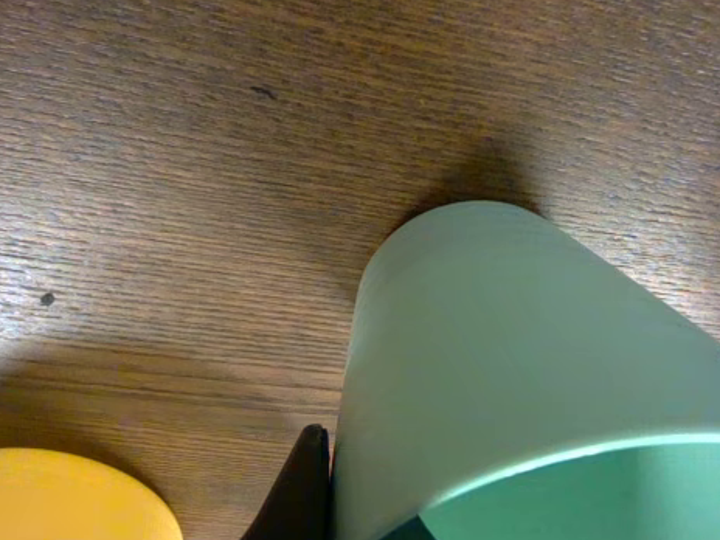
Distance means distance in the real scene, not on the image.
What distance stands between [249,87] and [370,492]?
85 mm

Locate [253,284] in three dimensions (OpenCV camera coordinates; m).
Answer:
(-0.029, 0.004, 0.137)

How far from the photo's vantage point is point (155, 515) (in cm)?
17.6

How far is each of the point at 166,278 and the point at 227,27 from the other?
2.60 inches

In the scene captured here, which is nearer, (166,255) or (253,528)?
(253,528)

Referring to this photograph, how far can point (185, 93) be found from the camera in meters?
0.11

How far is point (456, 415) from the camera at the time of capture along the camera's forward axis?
67mm

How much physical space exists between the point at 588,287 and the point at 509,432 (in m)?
0.04

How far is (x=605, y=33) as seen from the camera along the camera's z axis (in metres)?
0.11

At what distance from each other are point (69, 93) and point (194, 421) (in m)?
0.11

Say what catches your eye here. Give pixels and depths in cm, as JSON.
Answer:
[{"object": "cup", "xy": [528, 365], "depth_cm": 7.0}]

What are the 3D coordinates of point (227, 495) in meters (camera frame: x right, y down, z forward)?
(-0.051, 0.086, 0.189)

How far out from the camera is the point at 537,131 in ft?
0.38

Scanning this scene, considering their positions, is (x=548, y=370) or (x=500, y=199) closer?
(x=548, y=370)

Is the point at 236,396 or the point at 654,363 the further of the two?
the point at 236,396

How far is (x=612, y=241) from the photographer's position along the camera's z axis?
0.13m

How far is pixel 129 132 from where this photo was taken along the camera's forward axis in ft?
0.37

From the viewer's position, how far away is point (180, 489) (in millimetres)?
185
